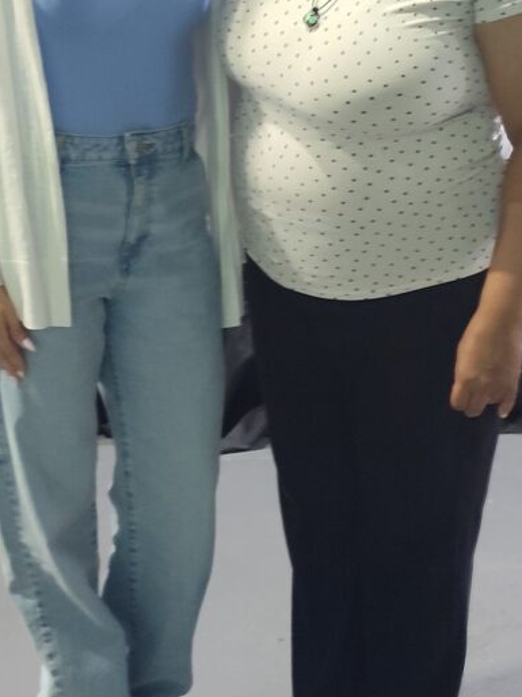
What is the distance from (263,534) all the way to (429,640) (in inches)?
30.7

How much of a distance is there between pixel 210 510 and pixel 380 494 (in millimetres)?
224

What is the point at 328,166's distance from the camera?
4.77 ft

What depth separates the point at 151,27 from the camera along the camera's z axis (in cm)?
149

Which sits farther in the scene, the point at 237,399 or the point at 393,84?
the point at 237,399

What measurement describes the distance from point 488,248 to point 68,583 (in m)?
0.58

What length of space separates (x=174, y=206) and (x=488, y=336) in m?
0.34

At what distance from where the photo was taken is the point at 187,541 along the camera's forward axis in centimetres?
173

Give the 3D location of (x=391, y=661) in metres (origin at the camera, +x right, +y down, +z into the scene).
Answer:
(0.14, 0.34, 1.70)

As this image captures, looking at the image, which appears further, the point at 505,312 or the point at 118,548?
the point at 118,548

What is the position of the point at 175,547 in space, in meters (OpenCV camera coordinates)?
(-0.09, 0.22, 1.73)

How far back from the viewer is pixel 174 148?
60.9 inches

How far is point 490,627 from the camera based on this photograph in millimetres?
2182

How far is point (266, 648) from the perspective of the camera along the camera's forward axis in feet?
6.98

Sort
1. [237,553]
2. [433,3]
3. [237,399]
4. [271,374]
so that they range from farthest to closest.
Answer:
[237,399] > [237,553] > [271,374] > [433,3]

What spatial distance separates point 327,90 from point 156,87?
0.65 ft

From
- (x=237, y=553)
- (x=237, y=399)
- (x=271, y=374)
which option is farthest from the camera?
(x=237, y=399)

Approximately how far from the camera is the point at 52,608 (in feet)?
5.55

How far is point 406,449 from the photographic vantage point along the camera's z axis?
1.58 metres

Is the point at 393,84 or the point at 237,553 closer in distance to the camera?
the point at 393,84

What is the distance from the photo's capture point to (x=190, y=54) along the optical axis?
155 cm

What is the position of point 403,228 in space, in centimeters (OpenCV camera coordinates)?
(14, -12, 147)

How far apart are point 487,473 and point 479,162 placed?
1.18ft
